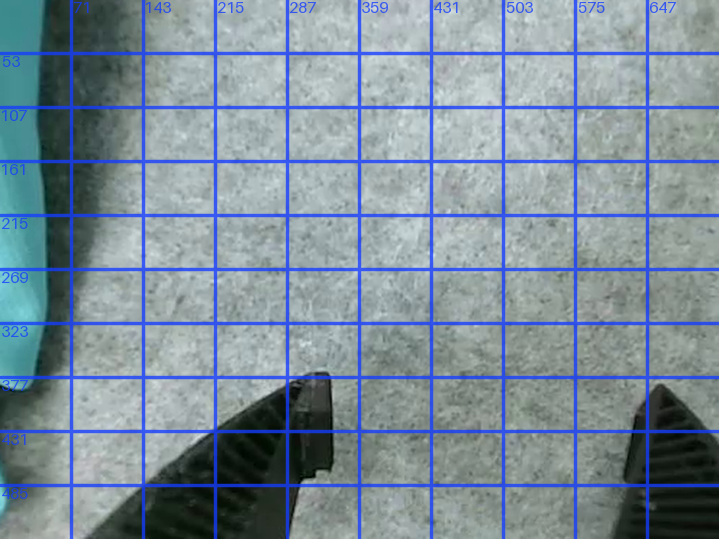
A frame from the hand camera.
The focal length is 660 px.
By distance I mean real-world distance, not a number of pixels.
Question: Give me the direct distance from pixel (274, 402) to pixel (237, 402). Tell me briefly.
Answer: Roughly 2.8 cm.

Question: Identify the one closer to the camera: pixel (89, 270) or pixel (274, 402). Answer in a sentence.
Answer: That would be pixel (274, 402).

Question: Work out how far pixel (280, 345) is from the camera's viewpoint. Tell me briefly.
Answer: Depth: 14.1 cm.

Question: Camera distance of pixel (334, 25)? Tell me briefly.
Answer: 14.1 cm from the camera.

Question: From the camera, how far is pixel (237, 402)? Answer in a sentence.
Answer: It's 14.1 cm away.

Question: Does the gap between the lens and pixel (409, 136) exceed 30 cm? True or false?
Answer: false

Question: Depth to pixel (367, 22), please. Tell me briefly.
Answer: Estimated at 14.1 cm.

